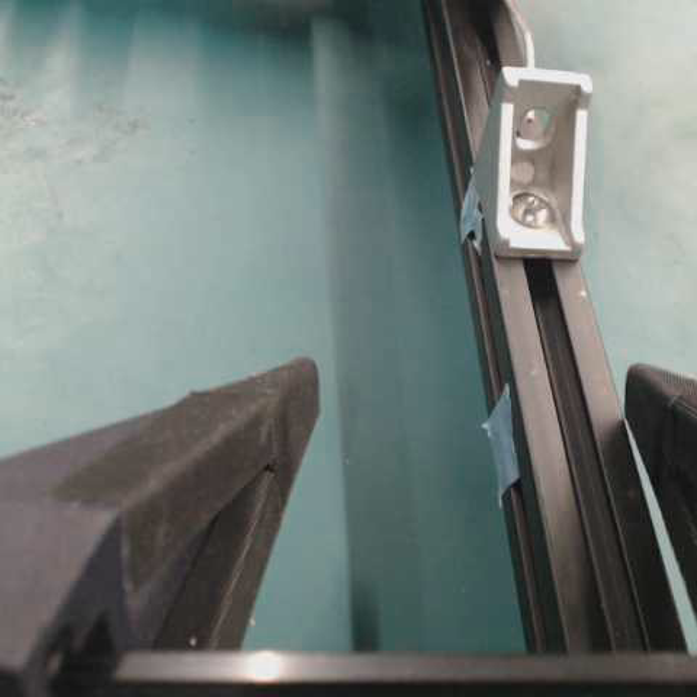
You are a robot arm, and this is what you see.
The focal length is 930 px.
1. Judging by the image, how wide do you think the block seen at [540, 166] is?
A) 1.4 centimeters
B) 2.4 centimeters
B)
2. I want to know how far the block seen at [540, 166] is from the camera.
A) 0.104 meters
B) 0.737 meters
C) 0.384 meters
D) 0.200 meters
D)
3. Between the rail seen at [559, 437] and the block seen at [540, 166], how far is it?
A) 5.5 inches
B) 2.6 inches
B)
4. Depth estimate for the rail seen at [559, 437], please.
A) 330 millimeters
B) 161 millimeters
B)
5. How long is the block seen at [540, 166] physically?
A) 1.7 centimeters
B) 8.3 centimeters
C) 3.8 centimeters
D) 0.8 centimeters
C)
